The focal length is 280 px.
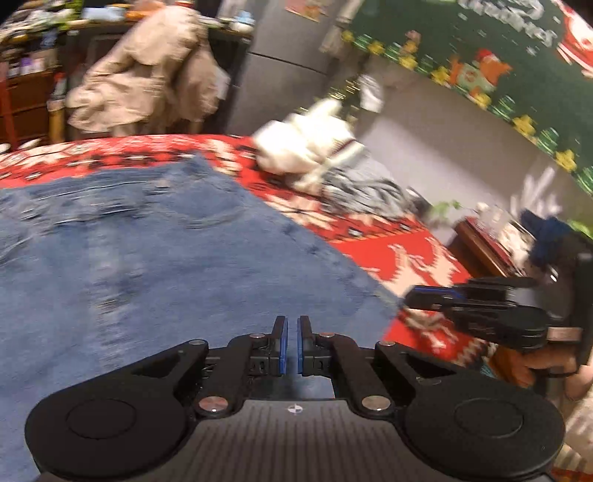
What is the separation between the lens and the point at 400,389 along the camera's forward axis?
0.226 ft

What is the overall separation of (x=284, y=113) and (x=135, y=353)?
1.571 m

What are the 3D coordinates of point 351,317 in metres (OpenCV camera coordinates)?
(0.051, 0.053, 0.246)

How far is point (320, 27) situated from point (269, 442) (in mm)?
1658

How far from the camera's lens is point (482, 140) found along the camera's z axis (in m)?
0.775

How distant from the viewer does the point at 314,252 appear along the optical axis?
294 millimetres

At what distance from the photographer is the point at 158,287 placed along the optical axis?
19.6 cm

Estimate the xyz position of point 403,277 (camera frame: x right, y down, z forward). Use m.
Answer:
(0.135, 0.022, 0.329)

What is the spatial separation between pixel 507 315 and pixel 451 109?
1.041 metres

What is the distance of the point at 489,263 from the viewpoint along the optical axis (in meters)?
0.546

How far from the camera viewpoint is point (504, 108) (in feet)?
1.875

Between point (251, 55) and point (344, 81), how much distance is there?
0.510 meters

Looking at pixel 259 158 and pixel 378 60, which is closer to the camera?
pixel 259 158

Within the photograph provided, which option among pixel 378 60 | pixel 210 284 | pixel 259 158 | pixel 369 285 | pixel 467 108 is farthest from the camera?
pixel 378 60

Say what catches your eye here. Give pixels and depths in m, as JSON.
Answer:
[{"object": "wooden side table", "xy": [482, 245], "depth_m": 0.580}, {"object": "red patterned blanket", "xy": [389, 256], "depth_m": 0.352}]

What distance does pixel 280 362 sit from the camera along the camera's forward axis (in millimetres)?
99

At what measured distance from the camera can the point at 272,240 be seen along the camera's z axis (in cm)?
28.4

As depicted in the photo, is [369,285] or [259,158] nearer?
[369,285]
